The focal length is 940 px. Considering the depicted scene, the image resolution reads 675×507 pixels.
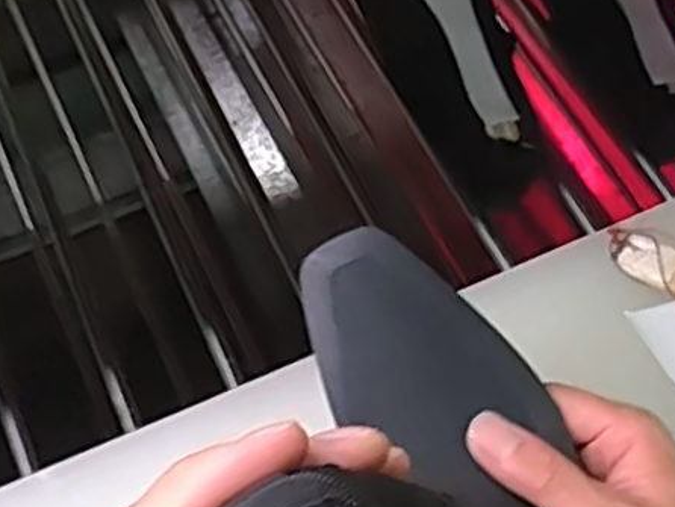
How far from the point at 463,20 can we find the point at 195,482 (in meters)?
0.522

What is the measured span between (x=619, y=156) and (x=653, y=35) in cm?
8.6

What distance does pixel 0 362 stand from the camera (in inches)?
32.42

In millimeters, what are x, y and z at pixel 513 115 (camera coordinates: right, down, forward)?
(119, -92, 643)

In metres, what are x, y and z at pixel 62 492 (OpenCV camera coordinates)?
(-0.142, 0.126, 0.507)

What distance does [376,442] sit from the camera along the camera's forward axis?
220 mm

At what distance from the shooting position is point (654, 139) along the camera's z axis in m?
0.670

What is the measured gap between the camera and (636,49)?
2.169 feet

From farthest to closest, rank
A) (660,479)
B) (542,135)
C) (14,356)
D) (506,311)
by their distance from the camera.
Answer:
(14,356) → (542,135) → (506,311) → (660,479)

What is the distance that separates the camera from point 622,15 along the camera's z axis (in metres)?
0.669

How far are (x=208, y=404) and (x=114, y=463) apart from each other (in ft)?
0.211

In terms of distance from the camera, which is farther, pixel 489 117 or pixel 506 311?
pixel 489 117

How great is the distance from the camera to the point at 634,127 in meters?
0.676

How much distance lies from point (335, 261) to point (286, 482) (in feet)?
0.661

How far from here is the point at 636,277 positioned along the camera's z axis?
52.8cm

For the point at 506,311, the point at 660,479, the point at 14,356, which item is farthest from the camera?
the point at 14,356

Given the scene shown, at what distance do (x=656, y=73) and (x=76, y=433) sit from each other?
1.771 feet

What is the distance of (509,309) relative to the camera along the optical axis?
546 millimetres

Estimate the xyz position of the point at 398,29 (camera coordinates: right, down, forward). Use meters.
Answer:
(0.046, -0.158, 0.706)

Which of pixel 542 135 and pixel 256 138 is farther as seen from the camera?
pixel 256 138

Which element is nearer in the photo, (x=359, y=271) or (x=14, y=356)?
(x=359, y=271)

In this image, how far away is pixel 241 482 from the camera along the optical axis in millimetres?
195

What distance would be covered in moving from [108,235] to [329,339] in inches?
21.86
